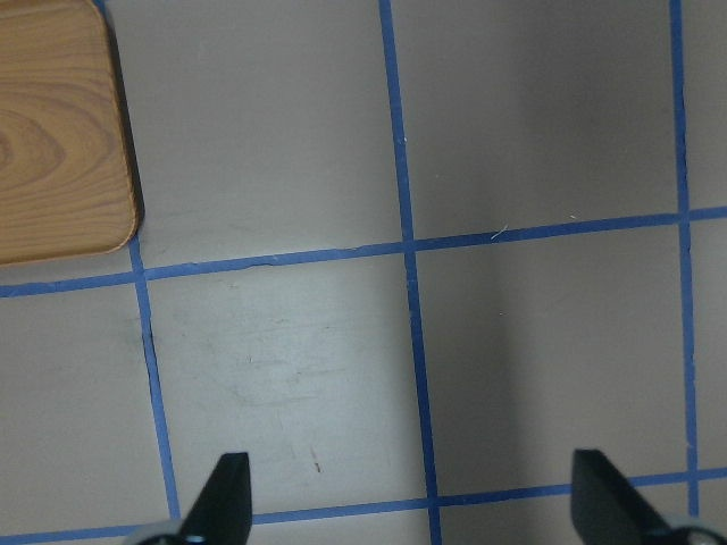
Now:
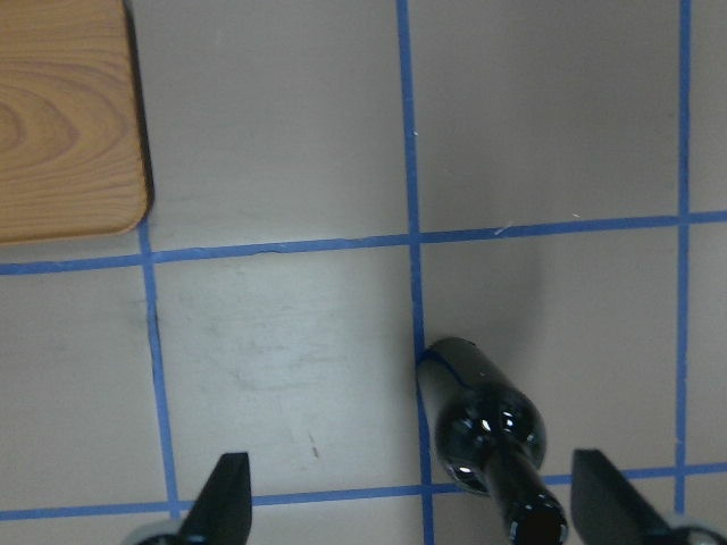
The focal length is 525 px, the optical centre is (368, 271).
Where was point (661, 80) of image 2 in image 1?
[655, 75]
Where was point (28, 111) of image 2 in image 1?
[15, 132]
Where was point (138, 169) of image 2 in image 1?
[126, 186]
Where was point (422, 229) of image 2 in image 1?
[416, 237]
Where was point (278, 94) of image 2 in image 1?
[266, 105]
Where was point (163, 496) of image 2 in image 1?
[165, 516]
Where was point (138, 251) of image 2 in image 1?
[130, 269]
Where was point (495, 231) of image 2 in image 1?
[491, 235]
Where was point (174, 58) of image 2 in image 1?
[159, 73]
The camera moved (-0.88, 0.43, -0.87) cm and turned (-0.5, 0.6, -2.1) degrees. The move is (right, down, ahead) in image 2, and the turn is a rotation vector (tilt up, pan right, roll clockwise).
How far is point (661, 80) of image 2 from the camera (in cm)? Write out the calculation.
Match in image 1: (655, 75)
Lens distortion: small
With the camera's turn undone = (655, 75) rotated by (0.5, -0.6, 2.1) degrees = (656, 81)
Shift in x = 656 - 661 = -5 px, too small to triangulate
Depth by eye ≈ 45.7 cm
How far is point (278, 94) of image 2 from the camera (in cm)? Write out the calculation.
Match in image 1: (266, 105)
Lens distortion: small
With the camera's turn undone = (266, 105) rotated by (0.5, -0.6, 2.1) degrees = (266, 96)
Shift in x = 266 - 278 = -12 px
Pixels from centre = 266 - 368 = -102 px
Depth = (focal length · move right - pixels from centre · move ahead) / shift = (525 · (-0.88) - (-102) · (-0.87)) / (-12) = (-462 - 88.74) / (-12) = -550.74 / (-12) = 45.9 cm
